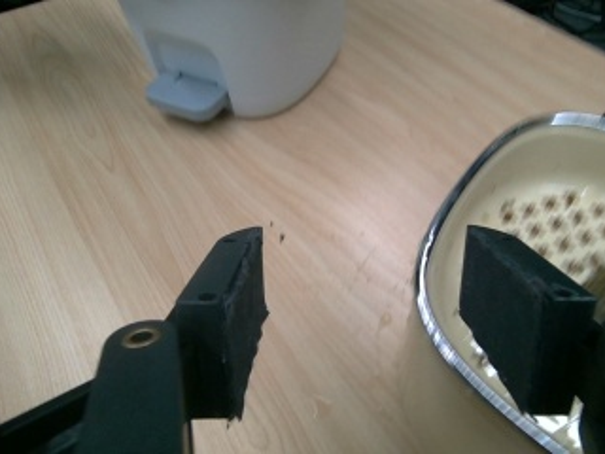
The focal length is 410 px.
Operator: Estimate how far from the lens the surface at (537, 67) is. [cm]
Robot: 40.2 centimetres.
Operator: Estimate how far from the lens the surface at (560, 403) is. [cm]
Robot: 6.6 centimetres.
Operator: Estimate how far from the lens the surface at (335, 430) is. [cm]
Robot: 22.6 centimetres.
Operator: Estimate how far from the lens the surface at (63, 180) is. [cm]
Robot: 34.3 centimetres.
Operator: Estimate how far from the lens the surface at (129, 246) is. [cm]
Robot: 30.2 centimetres.
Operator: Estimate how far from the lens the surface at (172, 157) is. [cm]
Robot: 35.1 centimetres.
